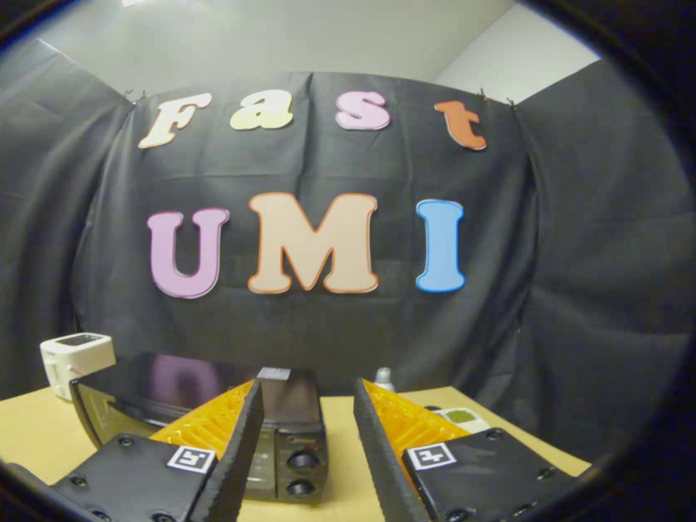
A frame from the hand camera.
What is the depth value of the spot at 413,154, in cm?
78.0 cm
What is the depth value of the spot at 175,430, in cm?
6.8 cm
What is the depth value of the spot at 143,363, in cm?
31.2 cm
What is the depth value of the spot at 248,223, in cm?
69.3 cm
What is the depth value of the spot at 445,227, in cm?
75.3 cm
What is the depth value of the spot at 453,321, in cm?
73.3 cm
